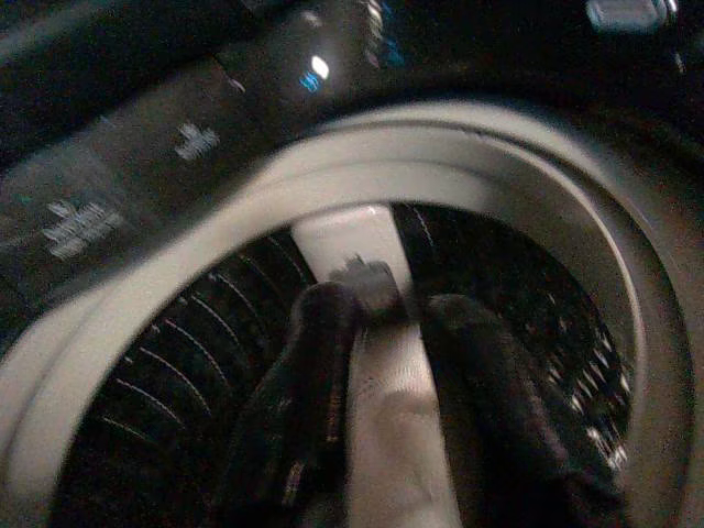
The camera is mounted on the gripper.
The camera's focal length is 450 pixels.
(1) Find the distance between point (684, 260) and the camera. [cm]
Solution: 20.4 centimetres
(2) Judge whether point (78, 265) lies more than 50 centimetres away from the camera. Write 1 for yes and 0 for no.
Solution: 0
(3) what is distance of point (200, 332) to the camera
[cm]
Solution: 41.3 centimetres
